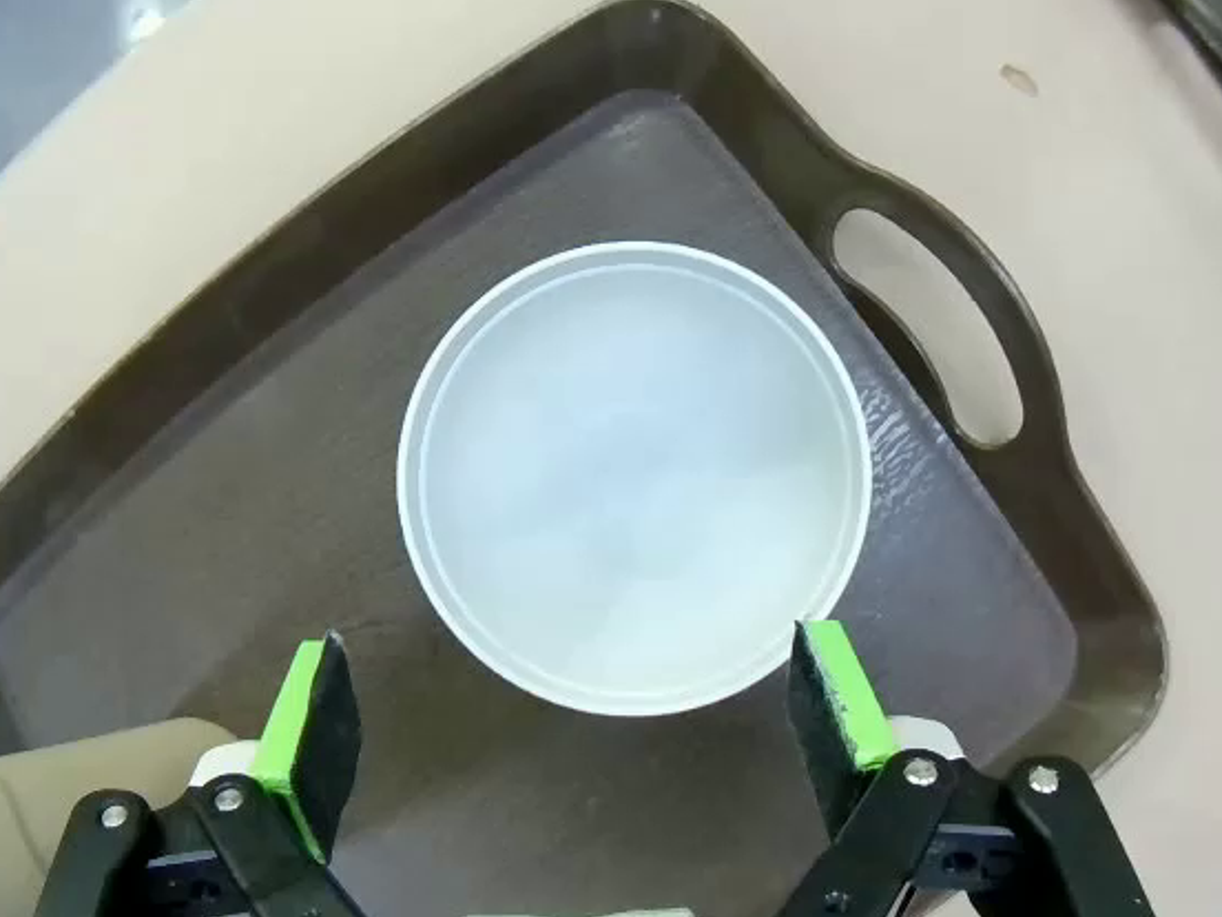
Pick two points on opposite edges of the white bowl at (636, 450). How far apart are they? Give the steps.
Actual span ~ 11.4 cm
Edges: (465, 645), (800, 310)
Span in pixels = sqrt((800 - 465)**2 + (645 - 310)**2) = 474 px
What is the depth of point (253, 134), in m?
0.271
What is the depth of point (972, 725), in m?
0.227
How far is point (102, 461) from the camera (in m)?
0.249
